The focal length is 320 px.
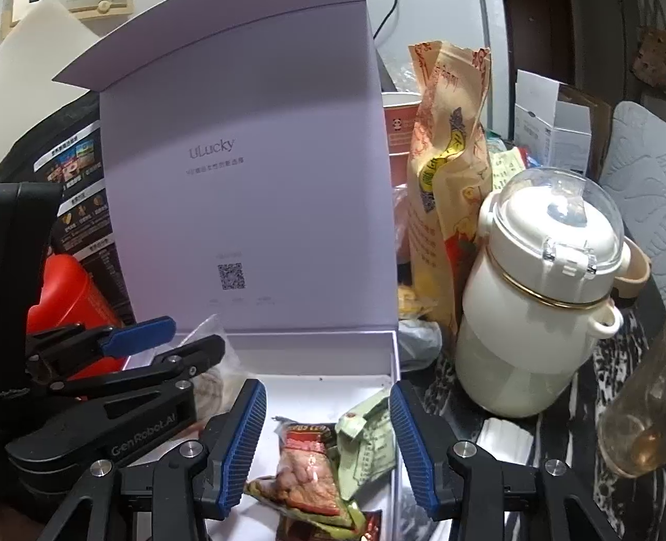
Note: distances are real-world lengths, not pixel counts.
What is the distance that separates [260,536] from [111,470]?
0.518ft

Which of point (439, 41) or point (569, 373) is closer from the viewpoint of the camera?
point (569, 373)

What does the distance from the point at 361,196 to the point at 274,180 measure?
2.14 inches

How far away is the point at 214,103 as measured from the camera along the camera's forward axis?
18.1 cm

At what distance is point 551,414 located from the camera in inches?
7.33

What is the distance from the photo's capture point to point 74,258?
0.670 ft

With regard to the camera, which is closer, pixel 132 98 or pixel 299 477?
pixel 299 477

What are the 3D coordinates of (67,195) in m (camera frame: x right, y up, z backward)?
(-0.236, 0.075, -0.207)

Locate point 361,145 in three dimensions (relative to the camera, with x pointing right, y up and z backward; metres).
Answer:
(0.017, 0.074, -0.178)

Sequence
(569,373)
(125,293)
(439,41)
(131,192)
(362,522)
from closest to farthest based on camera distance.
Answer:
1. (362,522)
2. (569,373)
3. (439,41)
4. (131,192)
5. (125,293)

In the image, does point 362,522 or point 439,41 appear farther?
point 439,41

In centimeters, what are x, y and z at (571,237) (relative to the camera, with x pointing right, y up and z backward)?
(10.7, 1.8, -11.5)

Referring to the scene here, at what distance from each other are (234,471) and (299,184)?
0.523ft

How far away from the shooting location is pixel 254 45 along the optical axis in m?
0.167

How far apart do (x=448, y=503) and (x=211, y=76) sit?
247 millimetres

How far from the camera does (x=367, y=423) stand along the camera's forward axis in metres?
0.141

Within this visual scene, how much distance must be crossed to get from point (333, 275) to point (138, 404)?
0.452ft

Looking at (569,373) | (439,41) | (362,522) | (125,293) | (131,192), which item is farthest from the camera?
(125,293)

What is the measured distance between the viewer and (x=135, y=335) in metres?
0.170

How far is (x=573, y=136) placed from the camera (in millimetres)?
407

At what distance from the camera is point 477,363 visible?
0.609 feet

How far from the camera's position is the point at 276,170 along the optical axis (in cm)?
18.9

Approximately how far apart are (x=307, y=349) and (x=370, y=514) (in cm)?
12.6
